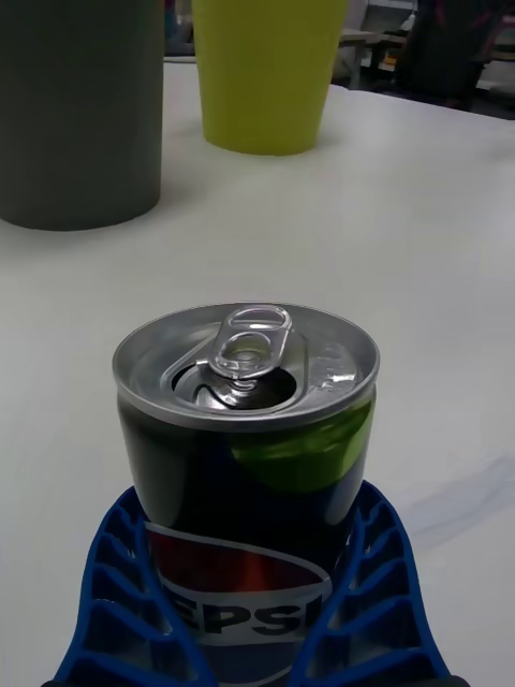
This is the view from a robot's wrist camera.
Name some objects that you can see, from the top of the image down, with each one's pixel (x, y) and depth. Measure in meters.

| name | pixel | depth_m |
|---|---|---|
| yellow-green cup | [265, 67] | 0.467 |
| dark gray cup | [82, 81] | 0.290 |

